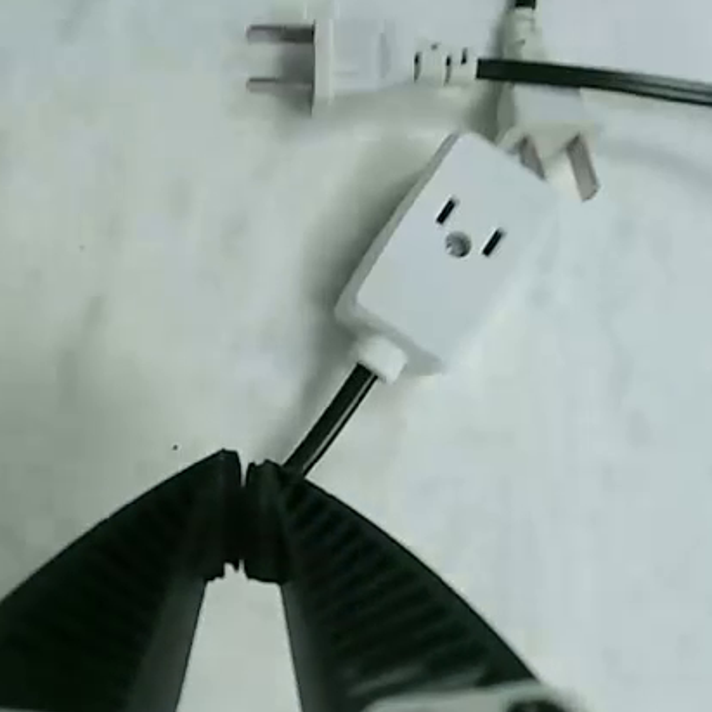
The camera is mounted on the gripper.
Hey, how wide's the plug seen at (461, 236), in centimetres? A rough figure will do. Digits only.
3
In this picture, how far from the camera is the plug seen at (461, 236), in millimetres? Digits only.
175
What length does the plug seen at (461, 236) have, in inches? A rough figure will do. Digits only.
2
